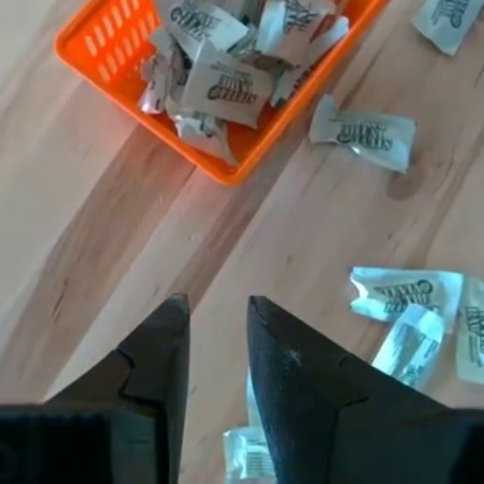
Prompt: Distance from the jaw tips to the Truvia sachet near (375, 134) along the approach axis (centimeters)?
Response: 17.4

Prompt: Distance from the jaw tips to the orange bin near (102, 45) along the approach axis (centimeters)?
Response: 16.2

Prompt: Move the end effector until it points at the orange bin — how far in each direction, sideways and vertical (centimeters)?
Response: 5.4 to the left, then 7.4 up

Prompt: Which side of the fingers is the Truvia sachet near (375, 134) on, and how far over (centimeters)?
Response: 10.5 to the right

Prompt: Up or down relative to the camera picture to get the arm pointing at the Truvia sachet near (375, 134)?
Response: up

